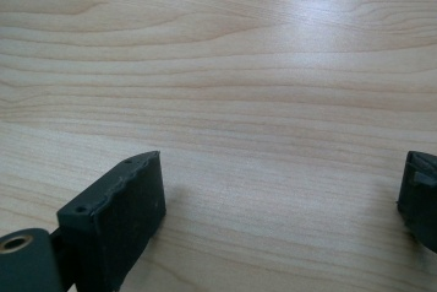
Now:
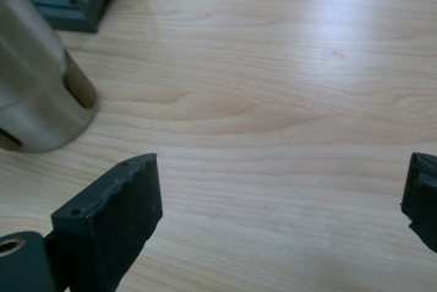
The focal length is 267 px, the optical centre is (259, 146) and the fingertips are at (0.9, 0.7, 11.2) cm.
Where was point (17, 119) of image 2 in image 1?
out of view
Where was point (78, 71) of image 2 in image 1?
out of view
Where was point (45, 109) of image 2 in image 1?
out of view
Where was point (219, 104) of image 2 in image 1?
[139, 14]
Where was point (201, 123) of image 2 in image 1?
[114, 34]
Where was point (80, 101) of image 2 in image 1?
out of view
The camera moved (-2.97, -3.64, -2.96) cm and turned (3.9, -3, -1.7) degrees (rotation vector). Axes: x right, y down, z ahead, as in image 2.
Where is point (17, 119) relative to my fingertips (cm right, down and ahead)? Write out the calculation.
In image 1: out of view, so can't triangulate
Depth ≈ 14.3 cm
Right of the camera = (x − centre x) × depth / focal length = (17 − 259) × 14.3 / 267 = -13.0 cm
Down from the camera = (y − centre y) × depth / focal length = (119 − 146) × 14.3 / 267 = -1.4 cm
From the fingertips = (right, down, depth) − fingertips = (-13.0, -1.4, 14.3) − (0.9, 0.7, 11.2) = (-13.9, -2.1, 3.1) cm
Would the fingertips close on that exact spot? no
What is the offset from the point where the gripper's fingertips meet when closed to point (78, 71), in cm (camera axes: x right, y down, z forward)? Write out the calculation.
In image 1: out of view, so can't triangulate
Depth ≈ 16.9 cm
Right of the camera = (x − centre x) × depth / focal length = (78 − 259) × 16.9 / 267 = -11.5 cm
Down from the camera = (y − centre y) × depth / focal length = (71 − 146) × 16.9 / 267 = -4.7 cm
From the fingertips = (right, down, depth) − fingertips = (-11.5, -4.7, 16.9) − (0.9, 0.7, 11.2) = (-12.4, -5.4, 5.7) cm
Would the fingertips close on that exact spot? no
